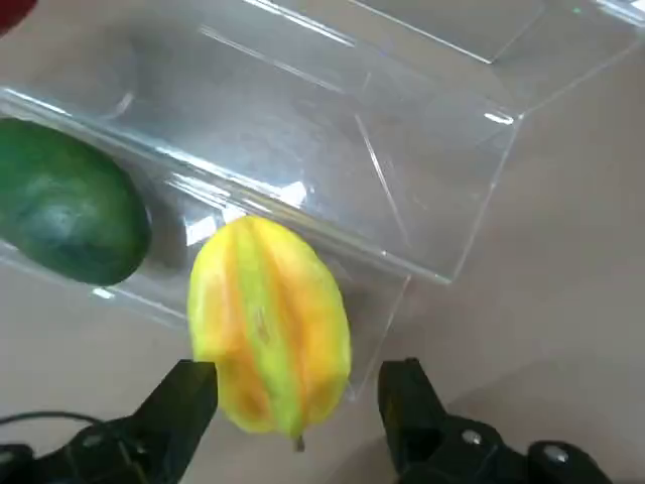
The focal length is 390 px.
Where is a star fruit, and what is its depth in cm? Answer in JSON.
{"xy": [267, 323], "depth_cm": 15.8}
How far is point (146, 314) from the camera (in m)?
0.245
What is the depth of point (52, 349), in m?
0.242
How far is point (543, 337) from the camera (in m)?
0.260
